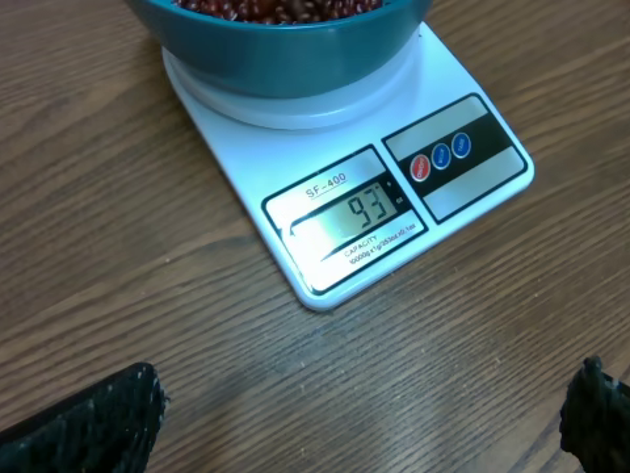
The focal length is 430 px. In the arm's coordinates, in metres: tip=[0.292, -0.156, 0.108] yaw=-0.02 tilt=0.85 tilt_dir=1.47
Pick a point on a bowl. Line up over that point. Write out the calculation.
Bowl: at (278, 61)
Where the gripper would land: (347, 402)
Offset right in the picture ~ -0.033 m
Offset up in the picture ~ 0.121 m
Picture right, in the arm's axes = (cos(yaw), sin(yaw)) = (cos(-0.02), sin(-0.02)) = (1.000, -0.020)
Picture up, in the arm's axes = (-sin(yaw), cos(yaw)) = (0.020, 1.000)
Move = offset right * picture right + offset up * picture up = -0.033 * (1.000, -0.020) + 0.121 * (0.020, 1.000) = (-0.031, 0.122) m
New position = tip + move = (0.292, -0.156) + (-0.031, 0.122) = (0.261, -0.034) m
Length of the move = sqrt((-0.031)**2 + 0.122**2) = 0.126 m
Already lined up (within 0.02 m)? 0.126 >= 0.02, so no
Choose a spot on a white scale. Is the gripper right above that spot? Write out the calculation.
White scale: at (365, 166)
Where the gripper would land: (347, 402)
Offset right in the picture ~ 0.006 m
Offset up in the picture ~ 0.116 m
Picture right, in the arm's axes = (cos(yaw), sin(yaw)) = (cos(-0.02), sin(-0.02)) = (1.000, -0.020)
Picture up, in the arm's axes = (-sin(yaw), cos(yaw)) = (0.020, 1.000)
Move = offset right * picture right + offset up * picture up = 0.006 * (1.000, -0.020) + 0.116 * (0.020, 1.000) = (0.008, 0.116) m
New position = tip + move = (0.292, -0.156) + (0.008, 0.116) = (0.300, -0.040) m
Length of the move = sqrt(0.008**2 + 0.116**2) = 0.116 m
Lined up (within 0.02 m)? 0.116 >= 0.02, so no
